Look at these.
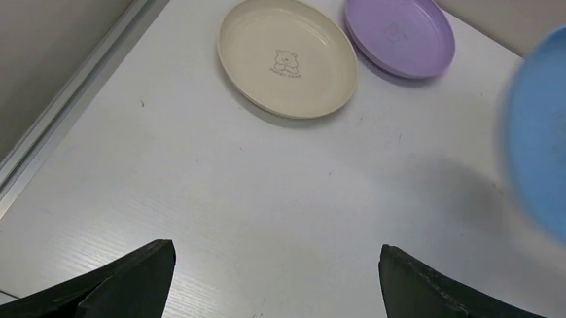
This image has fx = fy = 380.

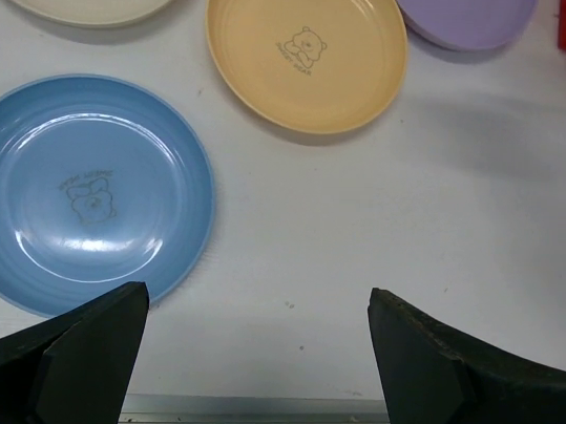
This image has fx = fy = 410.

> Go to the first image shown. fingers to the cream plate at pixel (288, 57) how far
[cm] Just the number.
44.4
